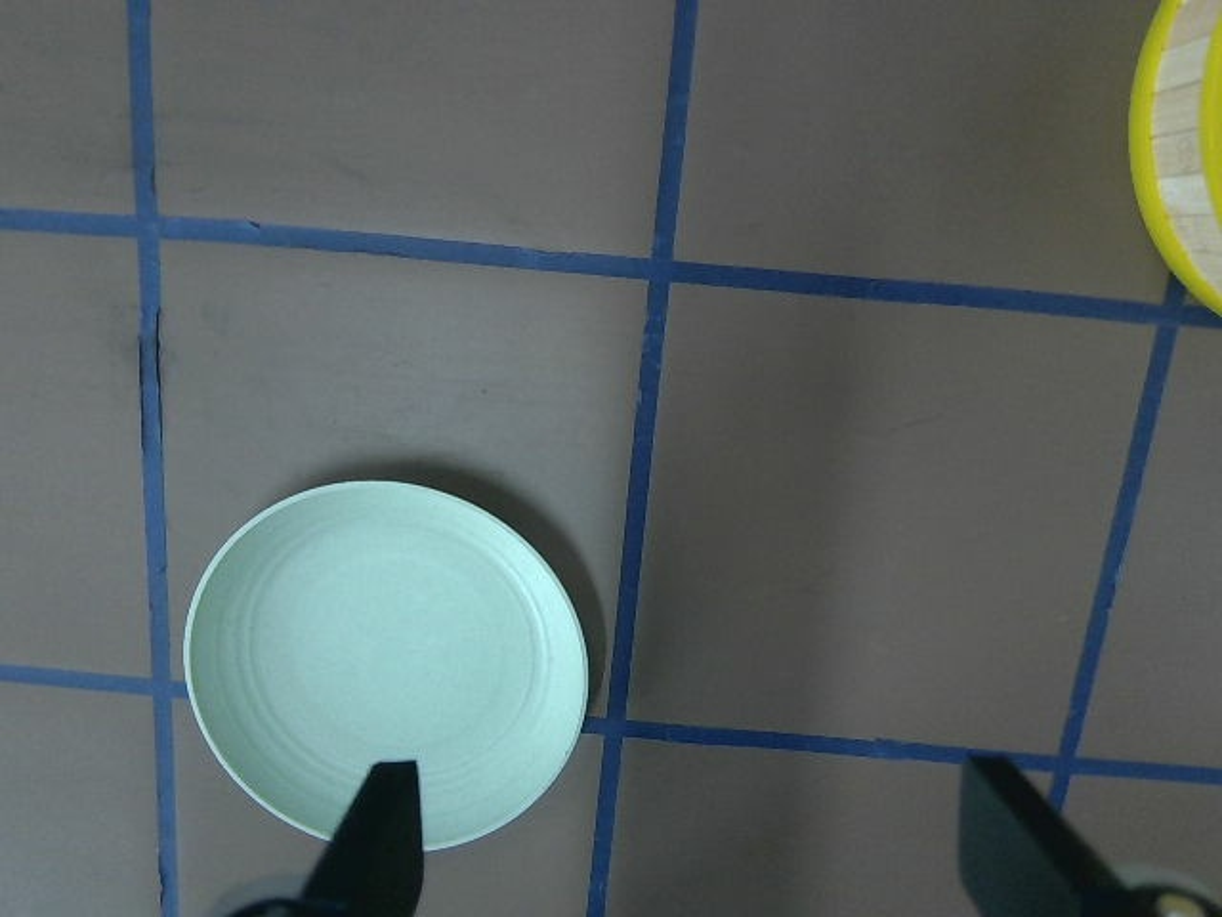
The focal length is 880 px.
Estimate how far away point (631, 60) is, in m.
0.393
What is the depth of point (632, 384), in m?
0.427
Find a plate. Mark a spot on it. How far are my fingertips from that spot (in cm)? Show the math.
Where the fingertips would meet: at (684, 778), depth ≈ 16.0 cm
Plate: at (375, 619), depth ≈ 45.3 cm
Forward = object depth − fingertip depth = 45.3 − 16.0 = 29.3 cm
Right of the fingertips ≈ -13.7 cm
Down from the fingertips ≈ 2.5 cm
Straight-line distance = √(forward² + right² + down²) = √(29.3² + (-13.7)² + 2.5²) = 32.4 cm
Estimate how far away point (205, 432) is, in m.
0.435
